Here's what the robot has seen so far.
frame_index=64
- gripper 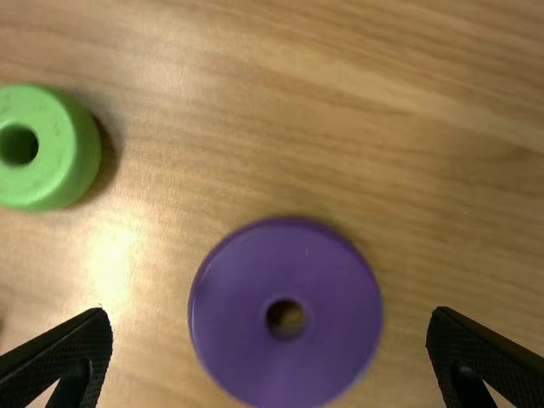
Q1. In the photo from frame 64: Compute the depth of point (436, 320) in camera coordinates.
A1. 8.9 centimetres

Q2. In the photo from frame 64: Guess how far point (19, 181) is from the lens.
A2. 12.8 centimetres

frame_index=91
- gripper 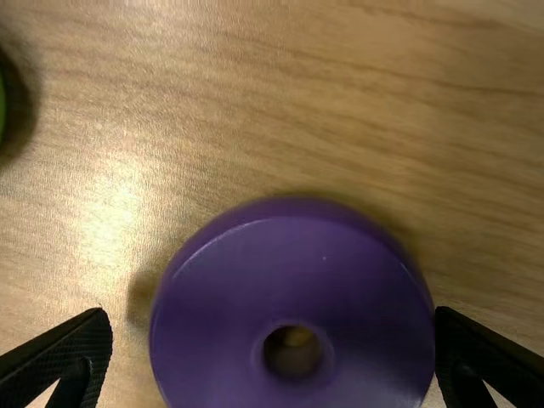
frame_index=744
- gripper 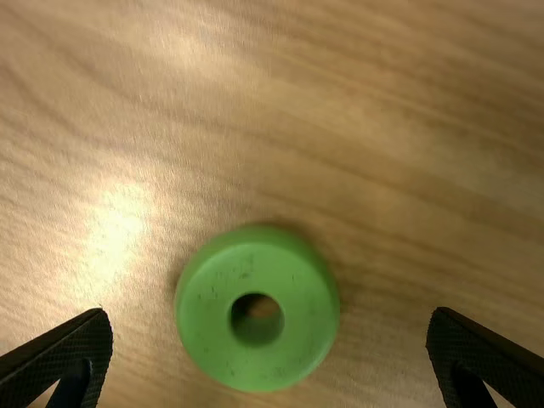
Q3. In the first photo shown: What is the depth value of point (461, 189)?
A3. 14.2 centimetres

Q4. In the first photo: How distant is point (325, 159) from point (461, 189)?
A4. 6.0 centimetres

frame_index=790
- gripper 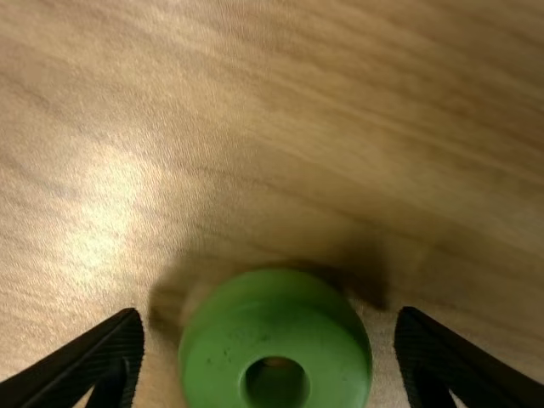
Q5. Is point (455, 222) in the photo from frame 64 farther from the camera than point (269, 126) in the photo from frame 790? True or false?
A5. true

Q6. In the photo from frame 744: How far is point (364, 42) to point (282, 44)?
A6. 2.7 centimetres

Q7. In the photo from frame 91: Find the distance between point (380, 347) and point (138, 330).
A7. 7.3 centimetres

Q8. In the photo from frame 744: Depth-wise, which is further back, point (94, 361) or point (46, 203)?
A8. point (46, 203)

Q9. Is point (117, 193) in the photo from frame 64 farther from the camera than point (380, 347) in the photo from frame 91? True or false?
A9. true

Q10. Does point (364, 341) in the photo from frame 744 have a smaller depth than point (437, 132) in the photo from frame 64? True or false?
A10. true

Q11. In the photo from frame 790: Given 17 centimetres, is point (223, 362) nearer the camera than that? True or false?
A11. true

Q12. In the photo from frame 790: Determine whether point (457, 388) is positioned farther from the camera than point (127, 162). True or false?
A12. false

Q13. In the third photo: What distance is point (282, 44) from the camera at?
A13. 11.0 centimetres

